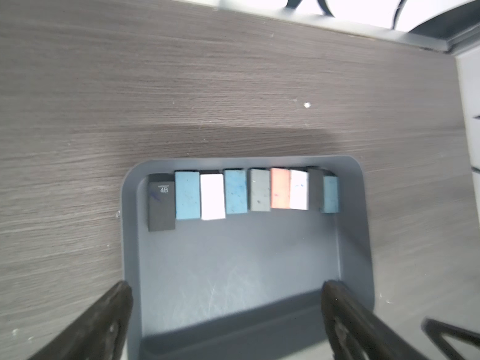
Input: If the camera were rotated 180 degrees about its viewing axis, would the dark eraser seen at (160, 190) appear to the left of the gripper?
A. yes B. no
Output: B
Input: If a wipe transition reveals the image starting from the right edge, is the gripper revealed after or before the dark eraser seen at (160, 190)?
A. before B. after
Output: A
